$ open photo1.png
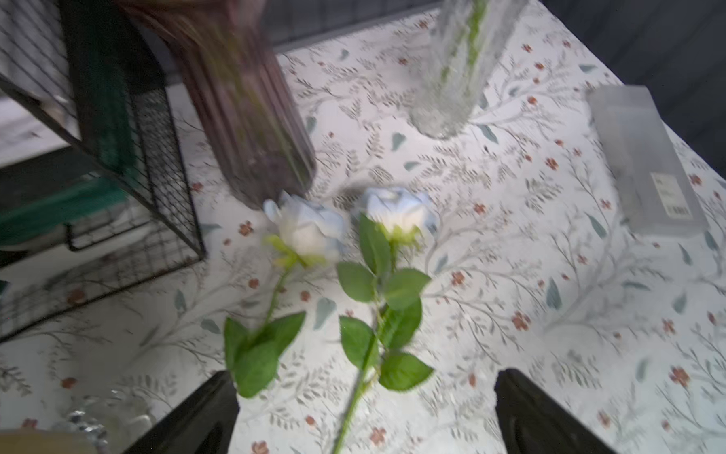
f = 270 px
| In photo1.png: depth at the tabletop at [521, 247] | 318 mm |
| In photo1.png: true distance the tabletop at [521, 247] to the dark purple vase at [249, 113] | 311 mm |
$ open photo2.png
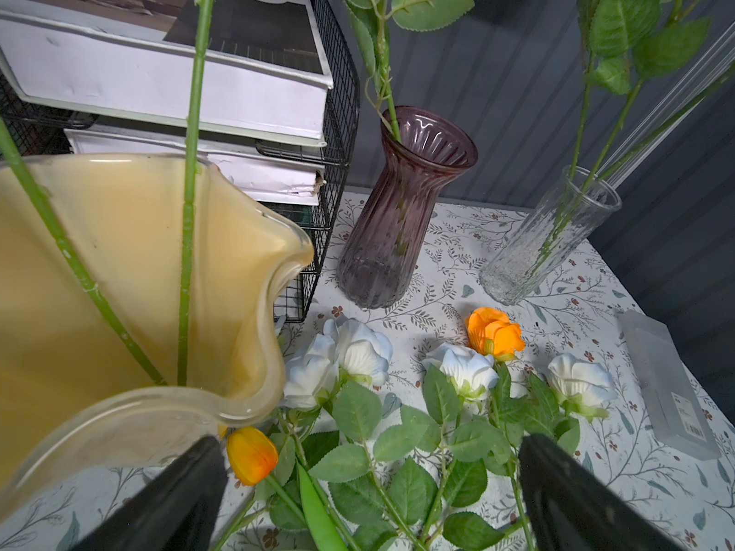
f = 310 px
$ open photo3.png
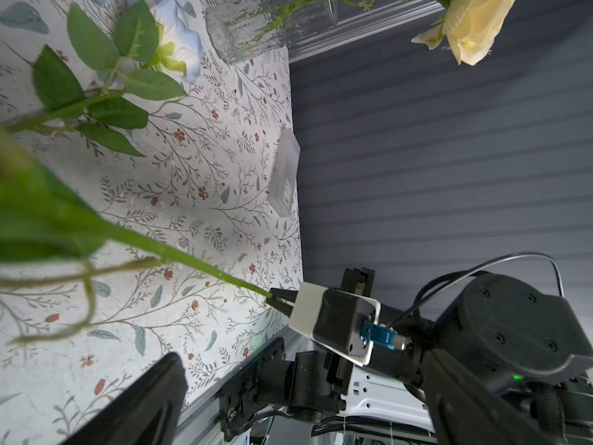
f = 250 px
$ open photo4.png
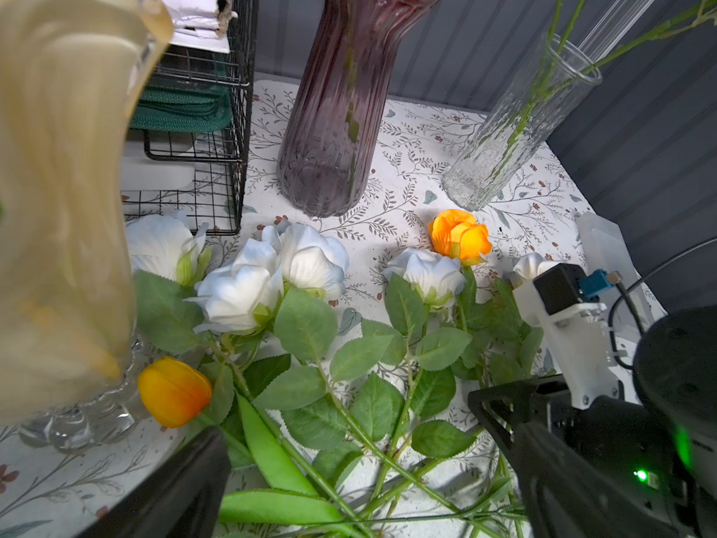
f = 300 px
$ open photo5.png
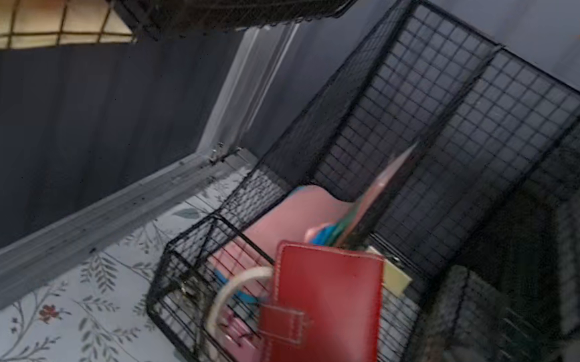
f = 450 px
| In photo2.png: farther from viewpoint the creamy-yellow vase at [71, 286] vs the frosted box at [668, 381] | The frosted box |
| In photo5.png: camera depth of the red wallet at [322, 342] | 308 mm |
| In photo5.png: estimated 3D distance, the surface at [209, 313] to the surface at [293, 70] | 334 mm |
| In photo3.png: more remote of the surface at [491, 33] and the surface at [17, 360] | The surface at [491, 33] |
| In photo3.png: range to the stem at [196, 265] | 328 mm |
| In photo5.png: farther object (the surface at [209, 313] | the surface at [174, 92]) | The surface at [174, 92] |
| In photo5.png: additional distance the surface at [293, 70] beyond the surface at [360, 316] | 275 mm |
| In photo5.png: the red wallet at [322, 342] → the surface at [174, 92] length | 281 mm |
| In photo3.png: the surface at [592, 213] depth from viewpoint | 496 mm |
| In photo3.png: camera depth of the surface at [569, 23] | 517 mm |
